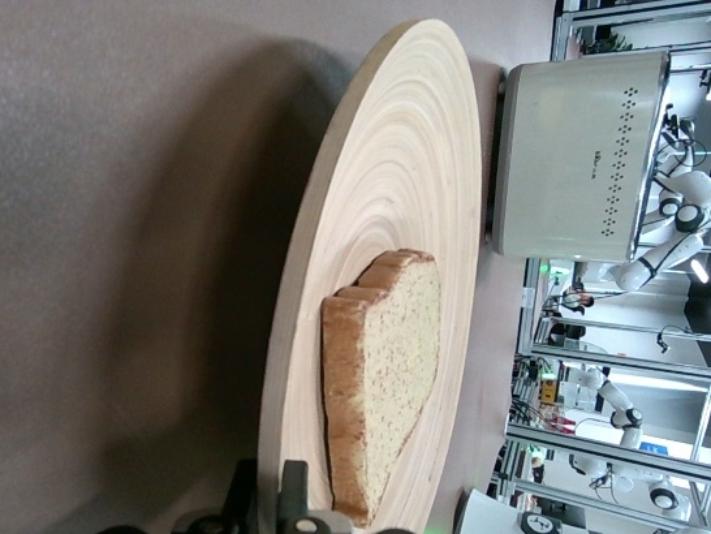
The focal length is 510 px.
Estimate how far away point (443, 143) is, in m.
0.282
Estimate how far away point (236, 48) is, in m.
0.175
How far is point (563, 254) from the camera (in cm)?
65.8
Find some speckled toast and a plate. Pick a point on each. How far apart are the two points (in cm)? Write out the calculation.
Speckled toast: at (383, 366), depth ≈ 23.6 cm
Plate: at (403, 171), depth ≈ 25.7 cm
Difference across the image ≈ 9.8 cm
Depth difference = 25.7 - 23.6 = 2.1 cm
Straight-line distance = √(difference across the image² + depth difference²) = √(9.8² + 2.1²) = 10.0 cm
